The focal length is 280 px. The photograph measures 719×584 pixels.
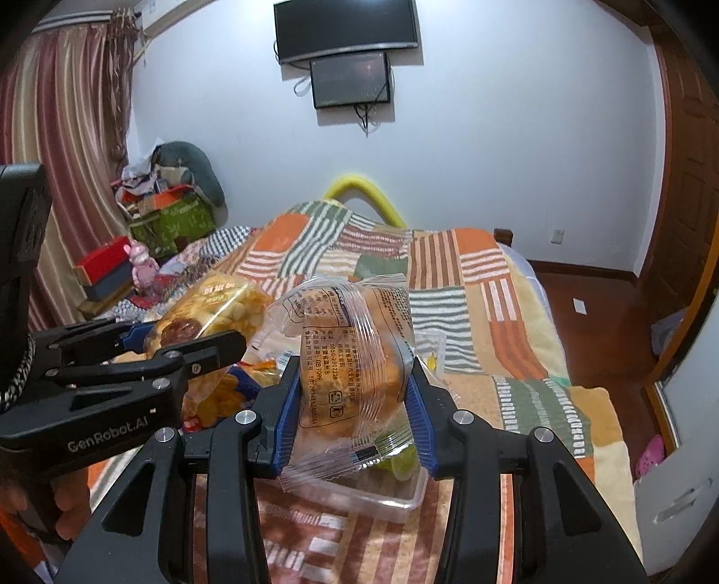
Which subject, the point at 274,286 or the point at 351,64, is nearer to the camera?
the point at 274,286

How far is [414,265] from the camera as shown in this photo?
604mm

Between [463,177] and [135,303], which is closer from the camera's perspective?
[135,303]

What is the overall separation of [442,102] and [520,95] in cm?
44.3

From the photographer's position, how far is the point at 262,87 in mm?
1182

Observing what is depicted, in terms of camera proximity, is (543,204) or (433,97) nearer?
(433,97)

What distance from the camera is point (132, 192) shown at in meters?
1.278

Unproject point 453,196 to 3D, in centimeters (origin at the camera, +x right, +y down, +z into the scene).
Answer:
(55.6, -56.0, 138.3)

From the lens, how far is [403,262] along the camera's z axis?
24.21 inches

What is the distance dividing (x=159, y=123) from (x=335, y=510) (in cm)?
229.4

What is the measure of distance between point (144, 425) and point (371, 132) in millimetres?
1519

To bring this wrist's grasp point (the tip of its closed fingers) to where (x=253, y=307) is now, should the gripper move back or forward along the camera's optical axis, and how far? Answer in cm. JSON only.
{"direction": "forward", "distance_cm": 2.0}

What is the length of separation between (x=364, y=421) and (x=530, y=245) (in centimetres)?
176.1

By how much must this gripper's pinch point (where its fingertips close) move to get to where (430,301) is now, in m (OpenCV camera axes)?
(0.148, -0.030, 0.387)

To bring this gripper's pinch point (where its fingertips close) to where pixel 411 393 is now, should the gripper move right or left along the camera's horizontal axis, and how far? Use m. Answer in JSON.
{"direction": "right", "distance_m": 0.020}

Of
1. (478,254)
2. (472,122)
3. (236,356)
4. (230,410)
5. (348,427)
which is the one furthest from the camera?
(472,122)

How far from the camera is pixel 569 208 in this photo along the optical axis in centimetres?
122.2

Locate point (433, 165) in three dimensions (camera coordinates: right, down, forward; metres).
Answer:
(0.435, -0.703, 1.312)

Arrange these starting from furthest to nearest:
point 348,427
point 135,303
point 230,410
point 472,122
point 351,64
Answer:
point 472,122, point 351,64, point 135,303, point 230,410, point 348,427

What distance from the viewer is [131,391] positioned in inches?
2.65

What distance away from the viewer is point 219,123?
1.333 m

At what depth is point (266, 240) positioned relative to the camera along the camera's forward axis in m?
0.733

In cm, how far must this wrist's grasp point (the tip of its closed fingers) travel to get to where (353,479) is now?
13.2

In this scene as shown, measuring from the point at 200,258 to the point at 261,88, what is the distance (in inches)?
40.99

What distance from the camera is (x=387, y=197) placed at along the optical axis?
1470 mm

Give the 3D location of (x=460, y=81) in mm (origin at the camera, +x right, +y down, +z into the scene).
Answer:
(545, -1090, 998)

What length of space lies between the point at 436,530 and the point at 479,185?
5.056 feet
